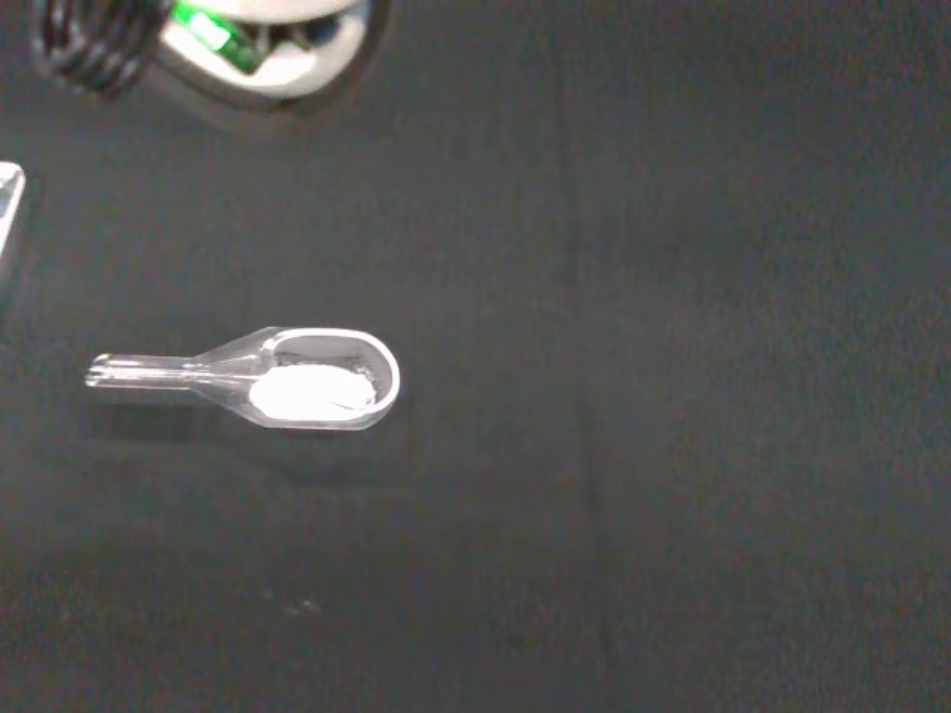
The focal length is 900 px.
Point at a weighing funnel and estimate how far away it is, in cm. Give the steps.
Position in the image: (305, 388)
Endpoints: (88, 370), (398, 381)
Span in pixels = sqrt((398 - 88)^2 + (381 - 370)^2) = 310 px
Actual span ≈ 10.7 cm
Distance from the camera = focal length * actual span / span in pixels = 900 * 10.7 / 310 = 31.1 cm
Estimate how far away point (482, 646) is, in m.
0.292
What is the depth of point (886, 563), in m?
0.324
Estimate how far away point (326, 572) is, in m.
0.299
